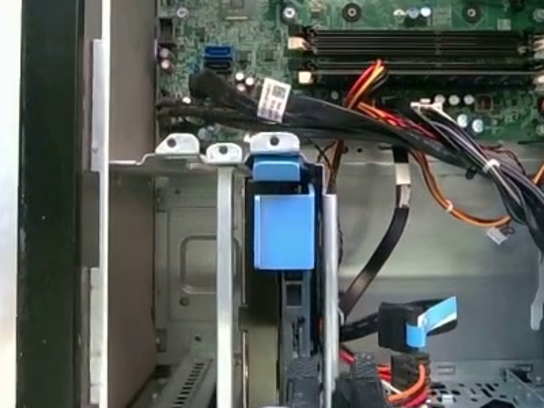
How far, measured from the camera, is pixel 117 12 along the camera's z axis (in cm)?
25.1

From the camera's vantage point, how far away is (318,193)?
0.199 meters

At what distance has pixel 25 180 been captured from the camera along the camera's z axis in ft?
0.575

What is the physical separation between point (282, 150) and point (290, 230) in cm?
2.8

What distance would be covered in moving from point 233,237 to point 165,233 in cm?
16.0

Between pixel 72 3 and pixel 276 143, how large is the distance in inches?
3.18

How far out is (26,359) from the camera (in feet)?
0.580

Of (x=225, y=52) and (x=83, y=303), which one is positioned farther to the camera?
(x=225, y=52)

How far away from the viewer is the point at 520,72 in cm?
29.4

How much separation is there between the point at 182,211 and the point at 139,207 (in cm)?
4.2

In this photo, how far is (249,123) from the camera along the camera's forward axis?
27.1 centimetres

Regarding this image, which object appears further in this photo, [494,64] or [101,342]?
[494,64]

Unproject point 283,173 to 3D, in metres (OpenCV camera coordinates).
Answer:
(0.004, -0.011, 0.186)

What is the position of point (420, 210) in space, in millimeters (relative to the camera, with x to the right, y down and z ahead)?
(96, 4, 345)

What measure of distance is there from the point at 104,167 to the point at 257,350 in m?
0.083

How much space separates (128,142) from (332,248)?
12.6cm

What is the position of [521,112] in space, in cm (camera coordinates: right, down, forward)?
(15.5, -5.7, 32.5)

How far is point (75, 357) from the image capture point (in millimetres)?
178

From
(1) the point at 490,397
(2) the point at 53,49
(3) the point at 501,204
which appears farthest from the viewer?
(3) the point at 501,204

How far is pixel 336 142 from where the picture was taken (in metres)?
0.278

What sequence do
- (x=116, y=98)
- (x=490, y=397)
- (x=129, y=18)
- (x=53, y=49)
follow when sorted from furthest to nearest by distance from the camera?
1. (x=490, y=397)
2. (x=129, y=18)
3. (x=116, y=98)
4. (x=53, y=49)

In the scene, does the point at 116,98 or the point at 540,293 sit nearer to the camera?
the point at 116,98

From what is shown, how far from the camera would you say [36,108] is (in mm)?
174
